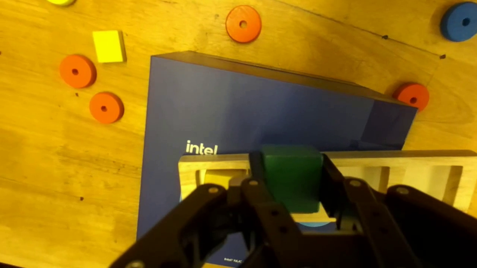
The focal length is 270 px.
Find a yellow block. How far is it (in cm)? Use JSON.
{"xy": [108, 38], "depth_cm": 29.1}
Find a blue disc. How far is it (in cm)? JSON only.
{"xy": [459, 19], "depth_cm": 27.5}
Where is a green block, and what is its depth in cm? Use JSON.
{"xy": [292, 162], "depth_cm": 14.9}
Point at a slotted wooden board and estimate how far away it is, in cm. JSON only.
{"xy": [439, 171], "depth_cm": 20.4}
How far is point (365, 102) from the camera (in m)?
0.194
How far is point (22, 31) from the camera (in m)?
0.301
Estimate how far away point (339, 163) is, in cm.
19.5
